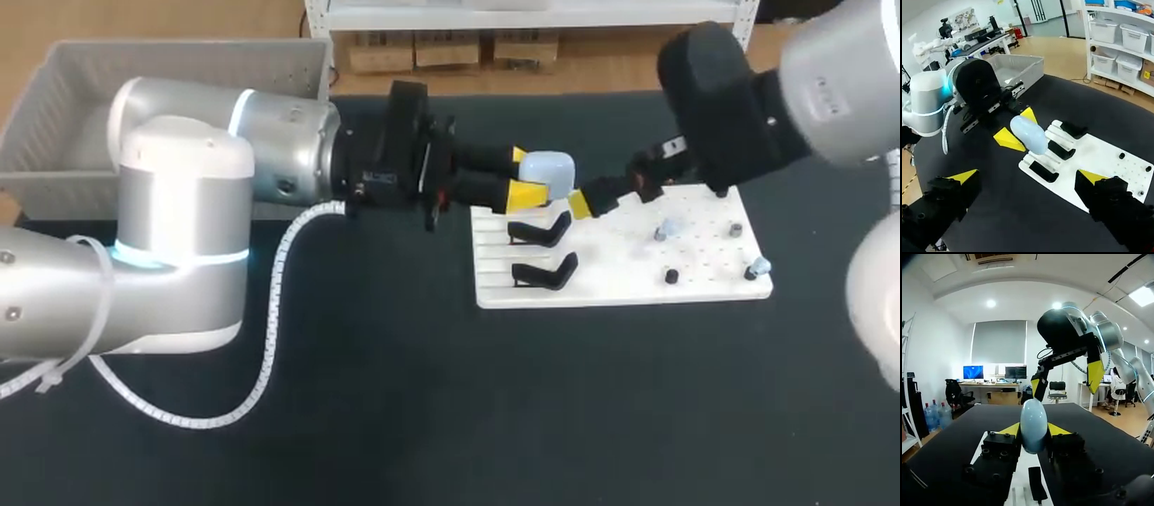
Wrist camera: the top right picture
Is the breadth of the case near [1027, 135] smaller than 1 cm?
Nope.
Whats the length of the case near [1027, 135]
A rough figure will do.
6 cm.
